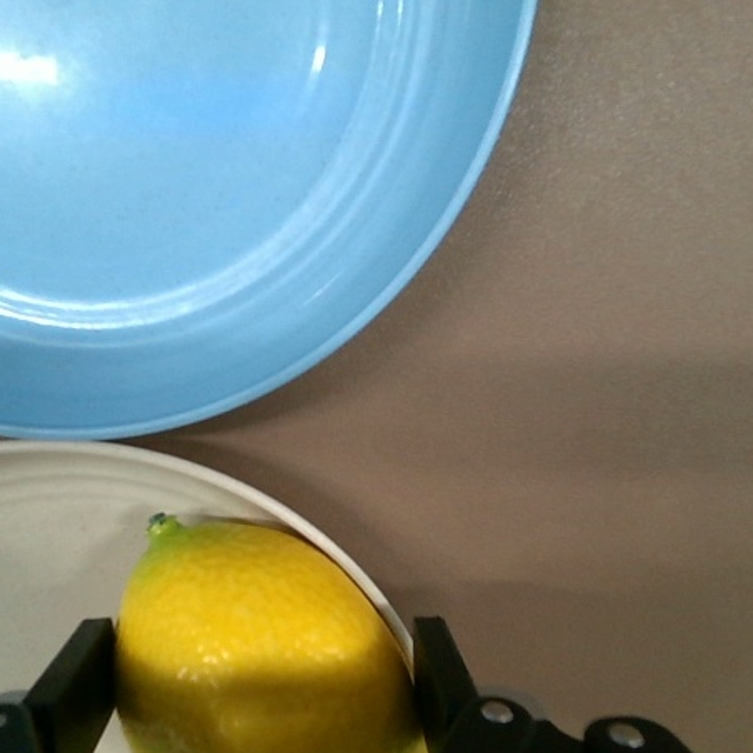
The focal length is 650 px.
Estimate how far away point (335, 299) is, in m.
0.14
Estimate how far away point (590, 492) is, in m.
0.17
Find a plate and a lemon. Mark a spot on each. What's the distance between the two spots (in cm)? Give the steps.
Plate: pixel (64, 217), depth: about 15.2 cm
Lemon: pixel (264, 678), depth: about 12.0 cm
Difference across the image: about 10.8 cm
Depth difference = 15.2 - 12.0 = 3.2 cm
Straight-line distance = sqrt(difference across the image^2 + depth difference^2) = sqrt(10.8^2 + 3.2^2) = 11.3 cm
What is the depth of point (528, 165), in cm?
15.5
